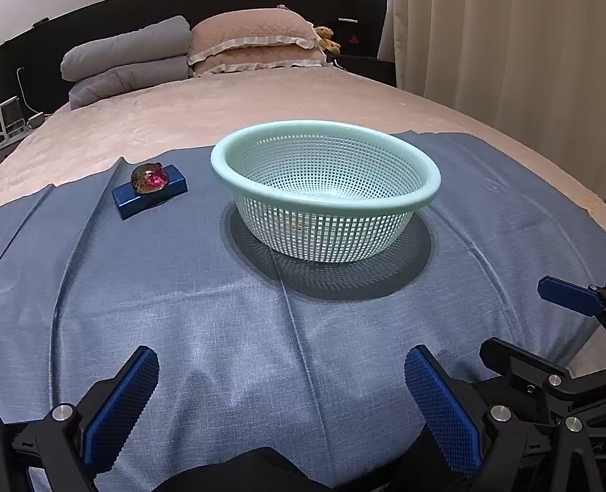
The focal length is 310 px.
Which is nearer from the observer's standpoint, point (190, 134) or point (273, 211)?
point (273, 211)

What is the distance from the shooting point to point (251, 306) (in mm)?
227

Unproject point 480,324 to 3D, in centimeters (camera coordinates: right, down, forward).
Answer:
(15.3, 6.4, 22.4)

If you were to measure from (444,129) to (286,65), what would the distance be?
39.10 inches

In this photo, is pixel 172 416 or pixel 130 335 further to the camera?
pixel 130 335

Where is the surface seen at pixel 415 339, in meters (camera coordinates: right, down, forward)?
(0.085, 0.068, 0.212)

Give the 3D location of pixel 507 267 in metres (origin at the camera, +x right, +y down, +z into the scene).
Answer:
(0.215, 0.020, 0.269)

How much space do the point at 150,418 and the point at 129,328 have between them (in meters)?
0.076

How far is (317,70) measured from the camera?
3.868 feet

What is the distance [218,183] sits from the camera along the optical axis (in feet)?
1.174

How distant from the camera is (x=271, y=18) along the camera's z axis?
1.182 metres

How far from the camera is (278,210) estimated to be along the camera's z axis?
21.4 centimetres

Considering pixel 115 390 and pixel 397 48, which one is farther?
pixel 397 48

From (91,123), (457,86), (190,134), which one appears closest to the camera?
(190,134)

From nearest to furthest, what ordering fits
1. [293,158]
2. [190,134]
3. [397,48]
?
1. [293,158]
2. [190,134]
3. [397,48]

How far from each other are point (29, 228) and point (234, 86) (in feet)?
2.573

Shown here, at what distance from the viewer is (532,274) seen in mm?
264

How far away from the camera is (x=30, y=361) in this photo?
0.164 meters

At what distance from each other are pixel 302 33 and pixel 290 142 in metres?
1.266

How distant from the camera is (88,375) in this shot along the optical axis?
0.168 meters

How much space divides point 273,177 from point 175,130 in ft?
1.045

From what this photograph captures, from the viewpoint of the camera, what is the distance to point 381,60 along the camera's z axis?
1583 mm

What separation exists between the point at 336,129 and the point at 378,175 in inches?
2.85
